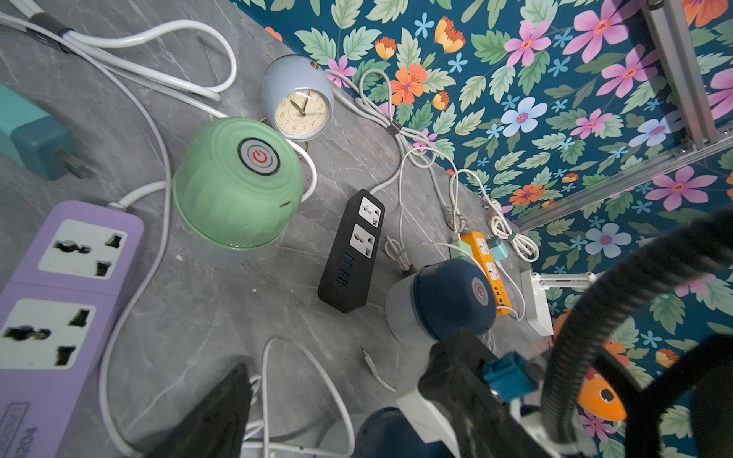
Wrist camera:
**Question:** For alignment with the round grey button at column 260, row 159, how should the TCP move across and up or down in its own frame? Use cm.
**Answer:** The gripper should go 6.4 cm left and 4.9 cm up.

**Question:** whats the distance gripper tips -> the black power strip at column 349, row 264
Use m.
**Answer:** 0.201 m in a straight line.

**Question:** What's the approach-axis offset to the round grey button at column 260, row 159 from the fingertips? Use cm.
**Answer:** Around 11.5 cm to go.

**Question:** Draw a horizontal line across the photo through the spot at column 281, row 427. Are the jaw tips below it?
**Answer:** No.

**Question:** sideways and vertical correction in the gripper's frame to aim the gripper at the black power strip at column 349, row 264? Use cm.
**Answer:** You'd move 0.5 cm left and 7.8 cm down.

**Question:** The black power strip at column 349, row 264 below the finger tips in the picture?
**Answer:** No.

